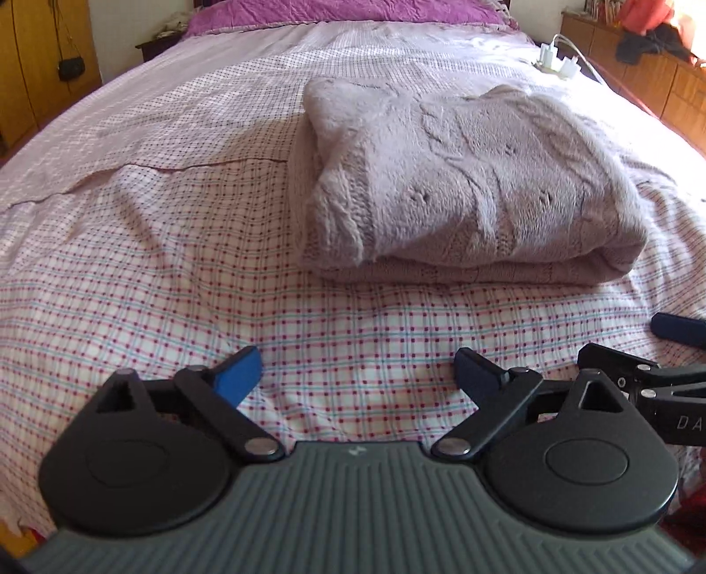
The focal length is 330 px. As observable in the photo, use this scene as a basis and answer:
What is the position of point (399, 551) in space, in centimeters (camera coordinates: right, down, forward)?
(0.6, 4.2, 3.6)

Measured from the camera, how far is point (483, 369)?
106 mm

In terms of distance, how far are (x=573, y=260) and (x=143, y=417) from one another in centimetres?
20.2

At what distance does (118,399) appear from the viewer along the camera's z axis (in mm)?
72

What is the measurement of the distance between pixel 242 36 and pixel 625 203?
1400mm

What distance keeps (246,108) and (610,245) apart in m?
0.36

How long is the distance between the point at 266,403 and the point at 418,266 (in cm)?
9.1

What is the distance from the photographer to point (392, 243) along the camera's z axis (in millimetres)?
119

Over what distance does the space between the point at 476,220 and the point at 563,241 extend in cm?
5.4

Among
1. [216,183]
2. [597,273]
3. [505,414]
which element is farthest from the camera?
[216,183]

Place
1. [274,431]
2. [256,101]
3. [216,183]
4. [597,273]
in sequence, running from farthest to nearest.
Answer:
[256,101] → [216,183] → [597,273] → [274,431]

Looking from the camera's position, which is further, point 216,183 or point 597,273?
point 216,183

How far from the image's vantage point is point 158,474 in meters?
0.04

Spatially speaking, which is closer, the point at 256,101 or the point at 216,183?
the point at 216,183

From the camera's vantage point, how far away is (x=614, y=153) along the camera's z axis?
0.31 meters

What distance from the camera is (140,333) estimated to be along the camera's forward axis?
131 mm

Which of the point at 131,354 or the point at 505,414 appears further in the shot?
the point at 131,354

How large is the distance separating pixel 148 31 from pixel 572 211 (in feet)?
8.83

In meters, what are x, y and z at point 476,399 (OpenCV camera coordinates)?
(0.044, 0.046, 0.108)

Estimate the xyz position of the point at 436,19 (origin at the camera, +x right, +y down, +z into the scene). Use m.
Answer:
(0.393, -1.274, 1.246)

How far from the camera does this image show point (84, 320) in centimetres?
12.1

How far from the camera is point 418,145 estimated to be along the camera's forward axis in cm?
15.1

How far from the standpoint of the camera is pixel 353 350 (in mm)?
143
